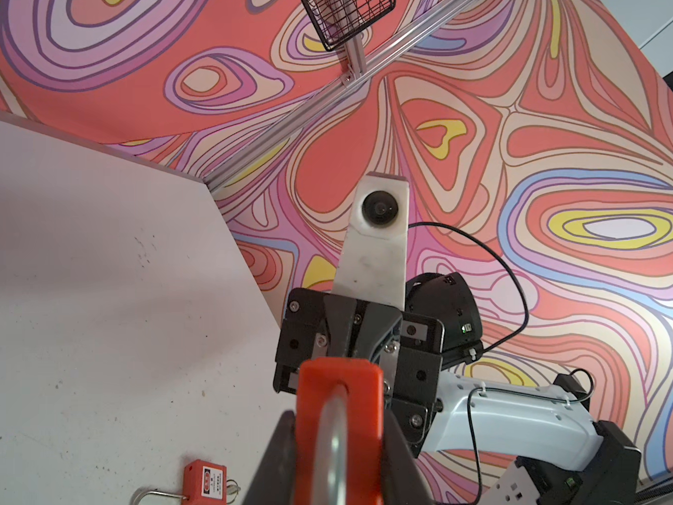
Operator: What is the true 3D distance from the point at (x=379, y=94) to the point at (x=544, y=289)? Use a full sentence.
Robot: A string stretched from the point at (x=379, y=94) to the point at (x=544, y=289) would measure 21.6 inches.
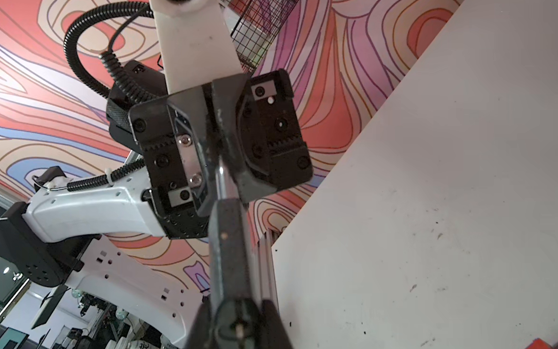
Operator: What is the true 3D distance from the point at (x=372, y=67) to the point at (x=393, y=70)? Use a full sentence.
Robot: A string stretched from the point at (x=372, y=67) to the point at (x=393, y=70) would measure 1.8 inches.
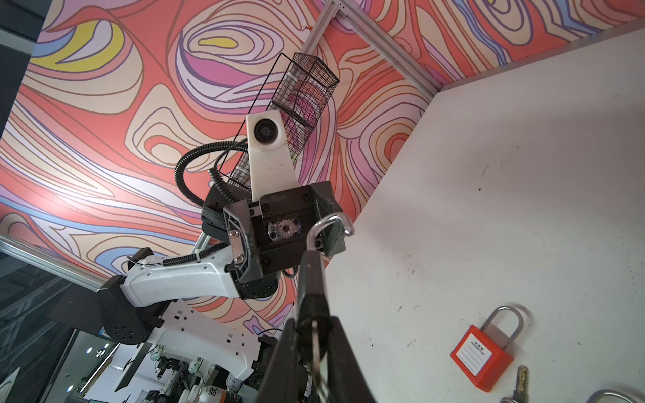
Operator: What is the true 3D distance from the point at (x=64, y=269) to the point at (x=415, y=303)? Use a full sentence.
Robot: A string stretched from the point at (x=64, y=269) to the point at (x=415, y=303) would measure 37.5 inches.
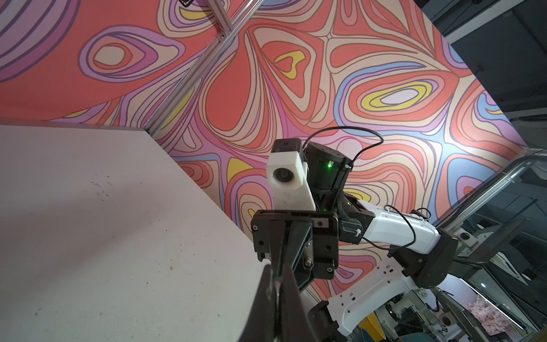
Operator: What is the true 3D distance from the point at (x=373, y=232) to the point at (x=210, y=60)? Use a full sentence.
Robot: A string stretched from the point at (x=373, y=232) to the point at (x=210, y=60) would measure 28.1 inches.
